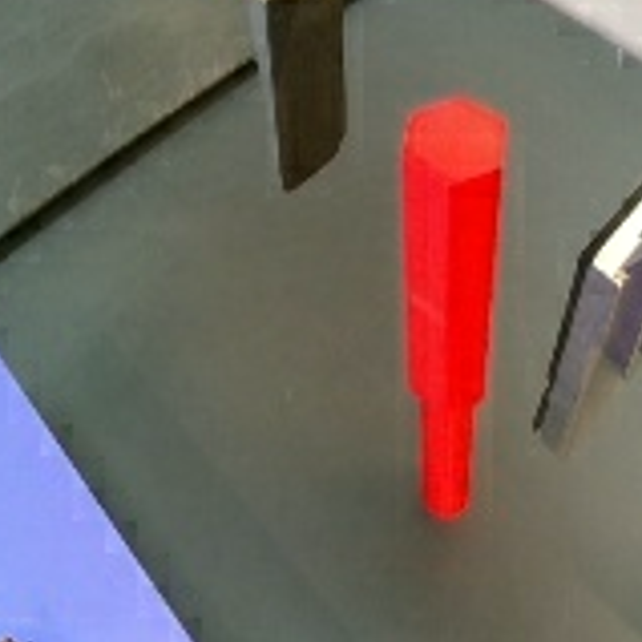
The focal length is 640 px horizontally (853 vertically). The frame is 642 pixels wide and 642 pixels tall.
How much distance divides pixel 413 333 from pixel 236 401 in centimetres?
9.5

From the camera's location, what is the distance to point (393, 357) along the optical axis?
0.23 meters

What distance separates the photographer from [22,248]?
11.39 inches

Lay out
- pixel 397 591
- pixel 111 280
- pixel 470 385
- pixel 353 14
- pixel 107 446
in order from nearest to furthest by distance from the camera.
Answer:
pixel 470 385 < pixel 397 591 < pixel 107 446 < pixel 111 280 < pixel 353 14

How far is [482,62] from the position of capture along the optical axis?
326 mm

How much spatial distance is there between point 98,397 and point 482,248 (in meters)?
0.16

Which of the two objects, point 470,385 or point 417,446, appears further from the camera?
point 417,446

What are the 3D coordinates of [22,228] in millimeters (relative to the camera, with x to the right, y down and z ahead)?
(-131, -30, 297)

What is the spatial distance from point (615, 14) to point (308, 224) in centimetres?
21.1

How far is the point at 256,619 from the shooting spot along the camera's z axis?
18.3 centimetres

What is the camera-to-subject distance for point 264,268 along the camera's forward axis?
10.37 inches

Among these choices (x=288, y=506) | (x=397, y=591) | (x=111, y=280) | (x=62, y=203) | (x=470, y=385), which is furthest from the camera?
(x=62, y=203)

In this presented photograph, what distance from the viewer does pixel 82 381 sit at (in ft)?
0.80

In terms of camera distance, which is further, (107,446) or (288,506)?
(107,446)

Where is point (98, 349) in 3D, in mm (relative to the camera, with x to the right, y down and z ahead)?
(-84, 9, 251)

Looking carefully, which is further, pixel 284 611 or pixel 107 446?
pixel 107 446

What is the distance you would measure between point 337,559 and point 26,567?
8.6 centimetres

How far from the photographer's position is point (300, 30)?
0.12 metres

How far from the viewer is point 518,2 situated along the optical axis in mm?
354

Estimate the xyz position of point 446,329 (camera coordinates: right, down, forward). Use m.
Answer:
(0.028, 0.001, 0.141)

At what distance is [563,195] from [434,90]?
0.272 ft

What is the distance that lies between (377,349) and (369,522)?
0.06 metres

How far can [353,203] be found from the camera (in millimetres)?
278
